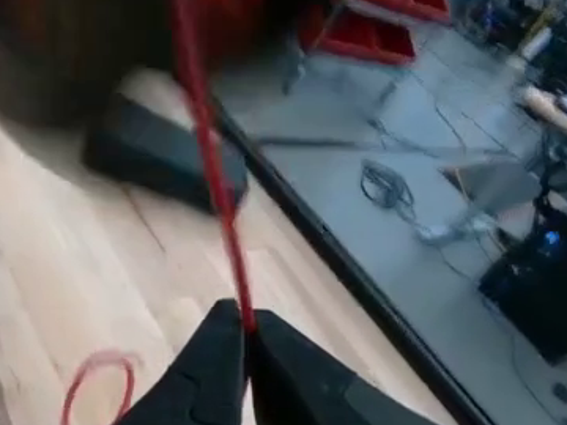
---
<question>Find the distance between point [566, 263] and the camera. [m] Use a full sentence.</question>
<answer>Measured from the camera, point [566, 263] is 2.35 metres away.</answer>
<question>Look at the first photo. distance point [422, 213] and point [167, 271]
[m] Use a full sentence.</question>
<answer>The estimated distance from point [167, 271] to point [422, 213] is 2.62 metres.</answer>
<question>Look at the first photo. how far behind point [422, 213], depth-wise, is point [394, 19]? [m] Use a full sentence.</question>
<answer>The extra depth of point [394, 19] over point [422, 213] is 0.52 metres.</answer>
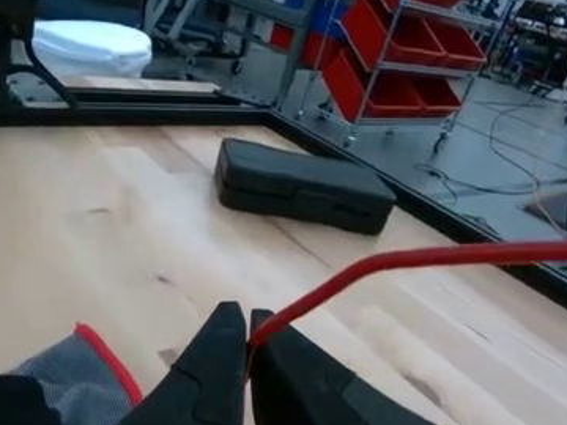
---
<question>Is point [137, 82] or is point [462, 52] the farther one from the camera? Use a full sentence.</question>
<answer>Of the two, point [137, 82] and point [462, 52], the farther is point [462, 52].</answer>
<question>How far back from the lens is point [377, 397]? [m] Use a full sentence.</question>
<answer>The depth at point [377, 397] is 0.07 metres.</answer>
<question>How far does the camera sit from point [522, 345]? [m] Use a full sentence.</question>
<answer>The image puts point [522, 345] at a depth of 0.40 metres.</answer>
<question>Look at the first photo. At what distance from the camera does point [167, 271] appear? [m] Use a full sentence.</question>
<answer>Along the camera's viewing axis, point [167, 271] is 0.41 metres out.</answer>
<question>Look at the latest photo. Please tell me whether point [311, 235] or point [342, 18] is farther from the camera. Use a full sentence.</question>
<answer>As for point [311, 235] and point [342, 18], the farther away is point [342, 18].</answer>
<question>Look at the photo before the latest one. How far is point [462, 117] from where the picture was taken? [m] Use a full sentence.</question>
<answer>Point [462, 117] sits 4.47 metres from the camera.</answer>
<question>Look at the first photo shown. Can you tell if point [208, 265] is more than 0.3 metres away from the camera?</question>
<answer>yes</answer>
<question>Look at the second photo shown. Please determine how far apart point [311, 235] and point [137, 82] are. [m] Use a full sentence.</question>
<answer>A straight line from point [311, 235] to point [137, 82] would be 0.41 metres long.</answer>
